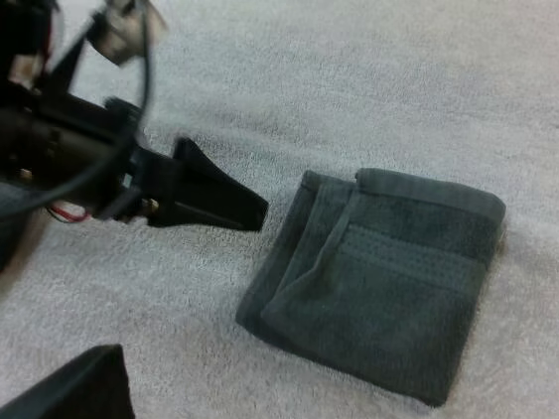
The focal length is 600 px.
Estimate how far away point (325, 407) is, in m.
0.41
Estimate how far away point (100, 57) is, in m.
0.62
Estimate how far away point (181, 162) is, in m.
0.35
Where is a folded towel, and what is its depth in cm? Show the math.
Position in the image: (382, 283)
Edge pixels: (279, 234), (476, 305)
Size in pixels = √((476 − 279)² + (305 − 234)²) = 209 px
True size ≈ 16.1 cm
Depth = focal length × true size ÷ size in pixels = 600 × 16.1 ÷ 209 = 46.2 cm
